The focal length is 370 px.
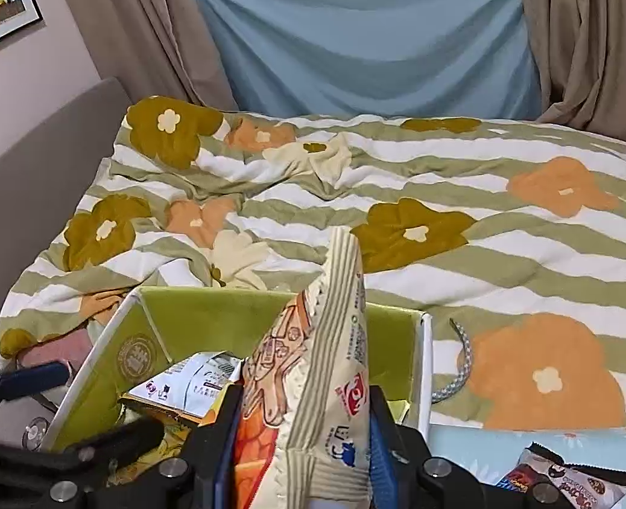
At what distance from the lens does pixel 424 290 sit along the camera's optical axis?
0.584m

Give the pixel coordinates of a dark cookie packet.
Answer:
(567, 484)

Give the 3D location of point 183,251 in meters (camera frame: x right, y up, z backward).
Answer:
(-0.277, 0.011, -0.760)

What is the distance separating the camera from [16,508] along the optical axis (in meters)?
0.074

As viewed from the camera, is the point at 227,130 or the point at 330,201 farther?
the point at 227,130

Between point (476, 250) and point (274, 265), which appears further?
point (274, 265)

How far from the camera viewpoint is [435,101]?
4.199 feet

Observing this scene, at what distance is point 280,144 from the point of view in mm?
1012

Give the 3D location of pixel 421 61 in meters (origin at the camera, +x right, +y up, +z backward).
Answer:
(0.395, 0.715, -1.184)

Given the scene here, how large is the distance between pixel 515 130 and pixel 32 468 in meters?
1.139

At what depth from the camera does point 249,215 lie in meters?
0.902

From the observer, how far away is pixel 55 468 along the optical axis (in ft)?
0.318

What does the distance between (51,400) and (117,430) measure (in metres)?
0.969

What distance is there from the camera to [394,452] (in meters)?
0.079

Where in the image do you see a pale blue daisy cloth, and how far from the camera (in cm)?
[470,442], 26.2 cm

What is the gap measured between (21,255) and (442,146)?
1.232 metres

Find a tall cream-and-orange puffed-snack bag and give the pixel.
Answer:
(331, 351)

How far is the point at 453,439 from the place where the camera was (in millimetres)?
268

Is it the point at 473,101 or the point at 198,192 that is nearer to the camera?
the point at 198,192

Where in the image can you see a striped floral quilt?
(512, 255)

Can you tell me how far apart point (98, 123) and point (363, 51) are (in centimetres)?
100.3
